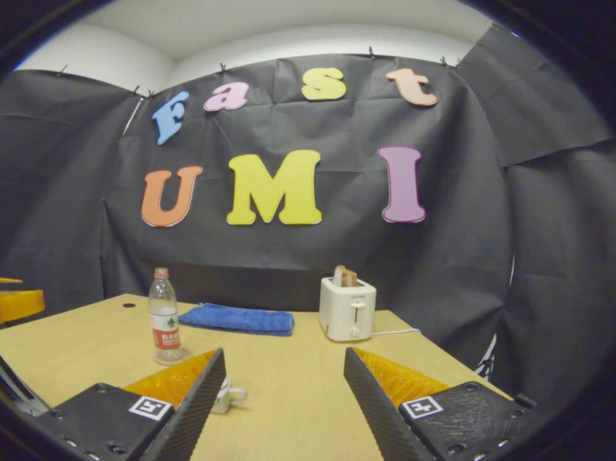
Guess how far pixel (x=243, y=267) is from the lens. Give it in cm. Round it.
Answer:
Roughly 89 cm
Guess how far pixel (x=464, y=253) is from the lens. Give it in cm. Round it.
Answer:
Roughly 76 cm
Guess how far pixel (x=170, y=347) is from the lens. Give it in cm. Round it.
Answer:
Roughly 38 cm
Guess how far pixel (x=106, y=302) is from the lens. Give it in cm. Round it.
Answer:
Roughly 75 cm
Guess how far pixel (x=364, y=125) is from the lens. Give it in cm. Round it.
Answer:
Roughly 89 cm
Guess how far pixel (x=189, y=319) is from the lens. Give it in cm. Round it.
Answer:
Roughly 65 cm
